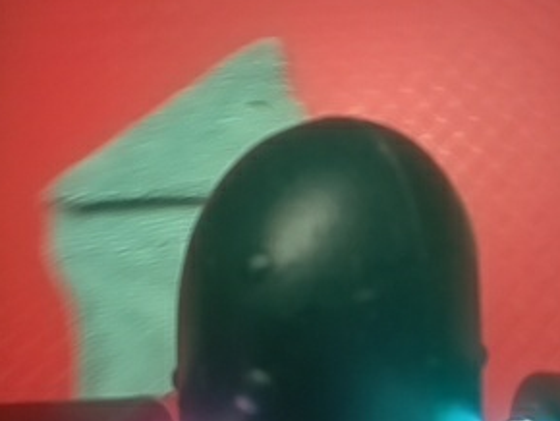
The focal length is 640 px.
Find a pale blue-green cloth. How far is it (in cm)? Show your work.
Position in the image: (124, 209)
Opposite edges: (79, 353), (220, 63)
Apparent span = sqrt((220 - 79)^2 + (353 - 63)^2) = 322 px
Real span: about 10.7 cm
Depth = focal length * real span / apparent span = 640 * 10.7 / 322 = 21.3 cm
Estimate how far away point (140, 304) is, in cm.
20.8
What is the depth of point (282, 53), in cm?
21.4
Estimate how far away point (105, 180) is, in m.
0.21
